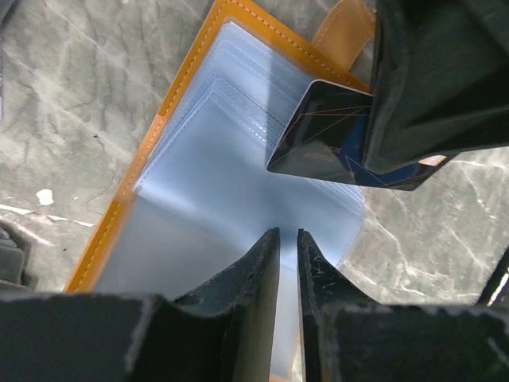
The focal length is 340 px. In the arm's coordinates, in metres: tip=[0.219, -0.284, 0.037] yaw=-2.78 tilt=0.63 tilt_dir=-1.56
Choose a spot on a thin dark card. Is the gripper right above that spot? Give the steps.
Thin dark card: at (319, 147)
Where the gripper would land: (278, 212)
Offset right in the picture ≈ 0.015 m
Offset up in the picture ≈ 0.036 m
Picture right, in the arm's axes = (cos(yaw), sin(yaw)) = (cos(-2.78), sin(-2.78)) = (-0.935, -0.354)
Picture up, in the arm's axes = (-sin(yaw), cos(yaw)) = (0.354, -0.935)
Move = offset right * picture right + offset up * picture up = 0.015 * (-0.935, -0.354) + 0.036 * (0.354, -0.935) = (-0.001, -0.039) m
Target = tip + move = (0.219, -0.284) + (-0.001, -0.039) = (0.218, -0.323) m
Length of the move = sqrt((-0.001)^2 + (-0.039)^2) = 0.039 m
Lined up (within 0.02 m)? 0.039 >= 0.02, so no
